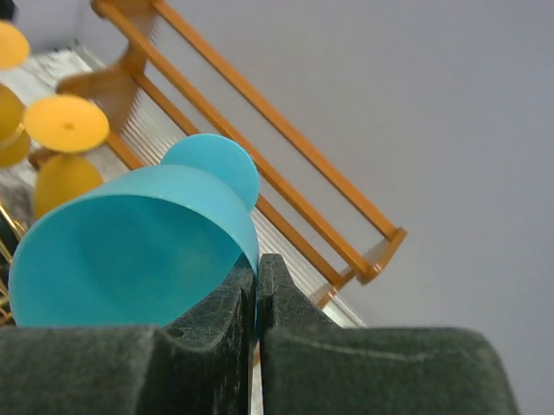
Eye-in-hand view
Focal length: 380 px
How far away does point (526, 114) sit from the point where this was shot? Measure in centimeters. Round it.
46
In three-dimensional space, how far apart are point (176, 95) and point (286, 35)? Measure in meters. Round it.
0.23
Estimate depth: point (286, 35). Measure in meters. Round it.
0.59
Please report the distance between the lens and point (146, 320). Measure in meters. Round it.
0.17
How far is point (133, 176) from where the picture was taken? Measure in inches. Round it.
5
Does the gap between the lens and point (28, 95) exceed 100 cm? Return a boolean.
false
